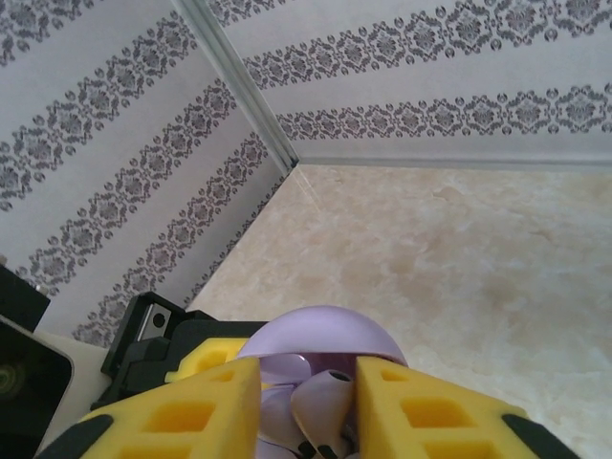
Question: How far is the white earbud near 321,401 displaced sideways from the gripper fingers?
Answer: About 0.3 cm to the right, I think.

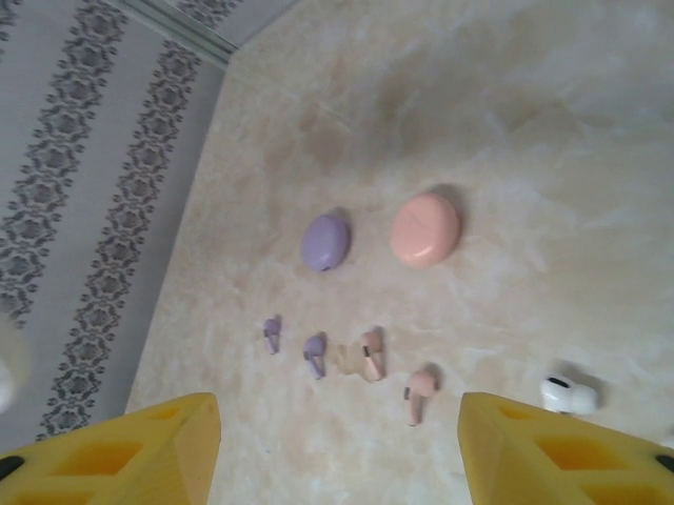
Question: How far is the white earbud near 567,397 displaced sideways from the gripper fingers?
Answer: About 9.9 cm to the right, I think.

